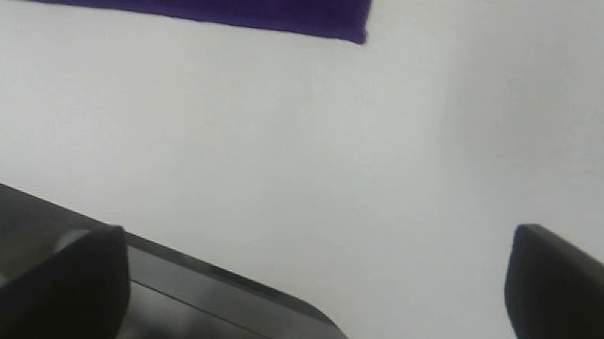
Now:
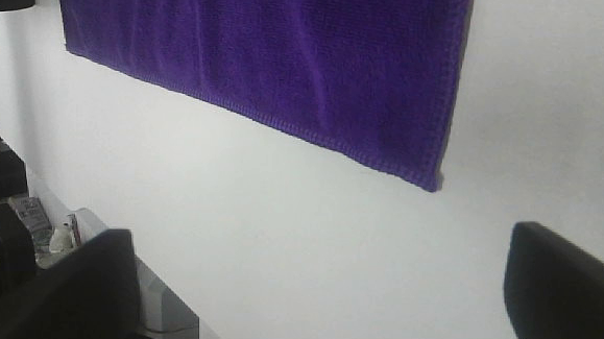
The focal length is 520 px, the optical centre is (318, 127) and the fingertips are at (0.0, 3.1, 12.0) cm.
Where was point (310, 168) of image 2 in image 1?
[258, 48]
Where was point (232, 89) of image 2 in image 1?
out of view
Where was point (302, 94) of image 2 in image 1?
out of view
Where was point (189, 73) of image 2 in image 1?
out of view
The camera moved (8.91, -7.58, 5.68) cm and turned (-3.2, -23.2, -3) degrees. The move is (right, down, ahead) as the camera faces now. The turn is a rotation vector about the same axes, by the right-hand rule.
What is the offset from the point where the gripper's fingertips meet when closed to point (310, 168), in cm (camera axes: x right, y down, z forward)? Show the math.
Same point in image 1: (258, 48)
Lens distortion: small
With the camera's turn undone = (258, 48) rotated by (3.2, 23.2, 3) degrees = (479, 17)
Shift in x = 479 - 310 = 169 px
Pixels from centre = 479 - 318 = 161 px
Depth = (focal length × move right - pixels from centre × move ahead) / shift = (520 × 8.91 - 161 × 5.68) / 169 = (4633.2 - 914.48) / 169 = 3718.72 / 169 = 22.0 cm
Right of the camera = (x - centre x) × depth / focal length = (310 - 318) × 22.0 / 520 = -0.3 cm
Down from the camera = (y - centre y) × depth / focal length = (168 - 127) × 22.0 / 520 = 1.7 cm
From the fingertips = (right, down, depth) - fingertips = (-0.3, 1.7, 22.0) - (0.0, 3.1, 12.0) = (-0.3, -1.4, 10.0) cm
Between the fingers? no
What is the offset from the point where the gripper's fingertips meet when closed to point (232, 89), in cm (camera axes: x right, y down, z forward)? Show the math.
Same point in image 1: out of view, so can't triangulate
Depth ≈ 25.0 cm
Right of the camera = (x - centre x) × depth / focal length = (232 - 318) × 25.0 / 520 = -4.1 cm
Down from the camera = (y - centre y) × depth / focal length = (89 - 127) × 25.0 / 520 = -1.8 cm
From the fingertips = (right, down, depth) - fingertips = (-4.1, -1.8, 25.0) - (0.0, 3.1, 12.0) = (-4.1, -4.9, 13.0) cm
Between the fingers? no
